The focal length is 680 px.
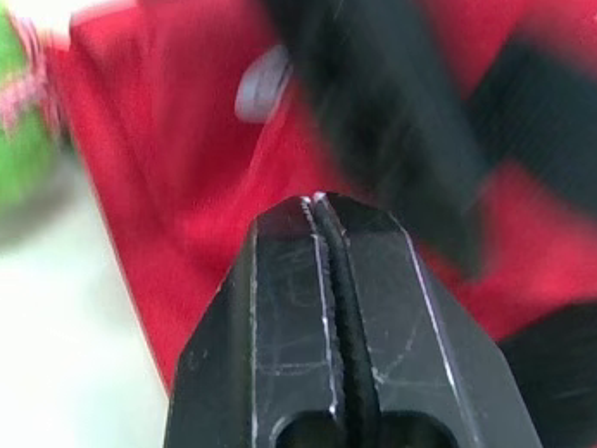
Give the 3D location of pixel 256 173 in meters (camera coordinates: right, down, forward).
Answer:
(-0.011, -0.013, 0.175)

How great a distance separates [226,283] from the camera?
7.3 cm

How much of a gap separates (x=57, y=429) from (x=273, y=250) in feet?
0.336

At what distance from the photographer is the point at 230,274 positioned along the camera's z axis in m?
0.074

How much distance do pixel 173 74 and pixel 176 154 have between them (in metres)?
0.021

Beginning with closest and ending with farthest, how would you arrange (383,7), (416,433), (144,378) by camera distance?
(416,433) → (383,7) → (144,378)

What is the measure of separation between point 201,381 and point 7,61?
0.146 m

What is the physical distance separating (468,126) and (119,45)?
4.39 inches

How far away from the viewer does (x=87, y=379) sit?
16.0 cm

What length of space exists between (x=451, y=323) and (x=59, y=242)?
0.438ft

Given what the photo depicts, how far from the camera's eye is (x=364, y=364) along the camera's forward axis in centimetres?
6.3

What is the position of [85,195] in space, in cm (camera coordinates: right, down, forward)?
(-6.0, -0.8, 18.5)

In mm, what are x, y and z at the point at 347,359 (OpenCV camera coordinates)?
(4, 13, 65)

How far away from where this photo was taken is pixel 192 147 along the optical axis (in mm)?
173

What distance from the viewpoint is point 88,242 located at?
0.586 feet

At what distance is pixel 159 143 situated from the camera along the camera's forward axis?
0.176m

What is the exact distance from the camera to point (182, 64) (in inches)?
6.43

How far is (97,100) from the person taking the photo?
189mm

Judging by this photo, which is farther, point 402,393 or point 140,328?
point 140,328

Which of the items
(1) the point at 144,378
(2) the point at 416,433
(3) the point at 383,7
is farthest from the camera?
(1) the point at 144,378

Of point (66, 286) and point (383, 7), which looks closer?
point (383, 7)

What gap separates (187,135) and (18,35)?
0.059 m

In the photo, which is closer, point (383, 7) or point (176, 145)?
point (383, 7)
